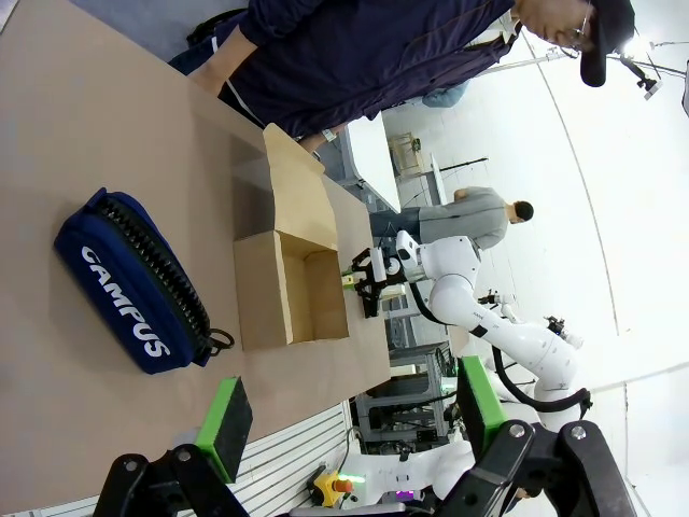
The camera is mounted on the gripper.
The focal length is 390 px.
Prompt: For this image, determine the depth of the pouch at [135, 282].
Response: 33 centimetres

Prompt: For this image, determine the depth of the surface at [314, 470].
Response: 94 centimetres

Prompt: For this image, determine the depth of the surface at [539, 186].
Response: 396 centimetres

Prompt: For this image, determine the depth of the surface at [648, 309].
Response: 328 centimetres

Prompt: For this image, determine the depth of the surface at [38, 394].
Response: 28 centimetres

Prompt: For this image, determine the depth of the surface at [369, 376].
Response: 107 centimetres

